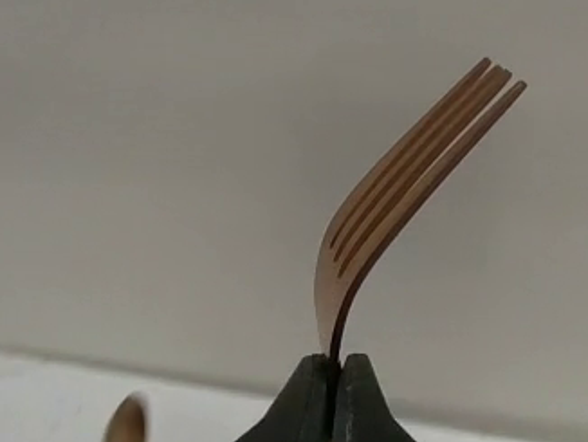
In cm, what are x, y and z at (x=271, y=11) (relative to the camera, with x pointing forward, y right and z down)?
(40.1, -1.1, -11.3)

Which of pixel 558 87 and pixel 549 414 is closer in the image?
pixel 558 87

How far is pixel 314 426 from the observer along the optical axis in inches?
3.96

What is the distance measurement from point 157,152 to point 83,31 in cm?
8.6

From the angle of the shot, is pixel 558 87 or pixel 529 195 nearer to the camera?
pixel 558 87

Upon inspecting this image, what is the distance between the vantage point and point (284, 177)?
47.1cm

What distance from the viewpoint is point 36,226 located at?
22.27 inches

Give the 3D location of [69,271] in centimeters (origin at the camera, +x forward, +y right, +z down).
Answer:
(59.1, -18.0, 4.2)

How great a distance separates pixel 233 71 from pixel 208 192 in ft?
0.319

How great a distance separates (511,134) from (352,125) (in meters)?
0.093

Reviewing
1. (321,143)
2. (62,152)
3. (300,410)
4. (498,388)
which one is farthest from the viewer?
(498,388)

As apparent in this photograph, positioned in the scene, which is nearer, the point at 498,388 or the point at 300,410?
the point at 300,410

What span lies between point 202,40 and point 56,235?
0.734 ft

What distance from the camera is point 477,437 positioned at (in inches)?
21.95

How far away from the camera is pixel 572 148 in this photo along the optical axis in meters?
0.399

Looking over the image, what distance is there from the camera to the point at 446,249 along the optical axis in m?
0.470

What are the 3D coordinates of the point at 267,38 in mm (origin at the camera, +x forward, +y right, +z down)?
(412, -14, -101)

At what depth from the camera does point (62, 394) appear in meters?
0.635

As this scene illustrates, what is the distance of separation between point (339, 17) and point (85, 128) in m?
0.196

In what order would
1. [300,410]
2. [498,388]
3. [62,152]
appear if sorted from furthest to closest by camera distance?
[498,388]
[62,152]
[300,410]

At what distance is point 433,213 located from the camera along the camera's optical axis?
455mm

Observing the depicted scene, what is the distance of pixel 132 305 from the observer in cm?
59.7

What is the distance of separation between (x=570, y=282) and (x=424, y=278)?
3.89 inches
